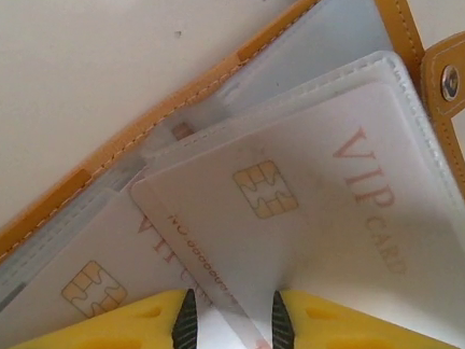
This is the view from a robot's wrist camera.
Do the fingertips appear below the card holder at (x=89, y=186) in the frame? Yes
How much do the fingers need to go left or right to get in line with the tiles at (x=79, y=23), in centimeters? Left 3.2 cm
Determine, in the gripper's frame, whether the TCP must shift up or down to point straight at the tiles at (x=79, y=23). Up
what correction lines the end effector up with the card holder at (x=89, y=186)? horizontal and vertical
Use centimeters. Left 3.0 cm; up 2.6 cm
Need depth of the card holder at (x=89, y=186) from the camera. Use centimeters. About 9.0 cm
